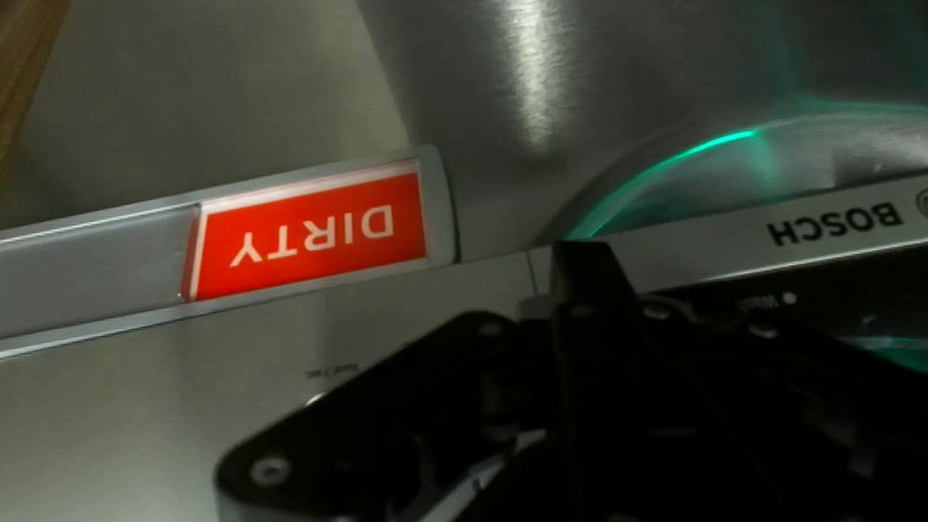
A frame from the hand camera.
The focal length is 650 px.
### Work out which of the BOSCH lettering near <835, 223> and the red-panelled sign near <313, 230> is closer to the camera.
The closer one is the BOSCH lettering.

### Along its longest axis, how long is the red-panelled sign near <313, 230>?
My estimate is 0.079 meters.

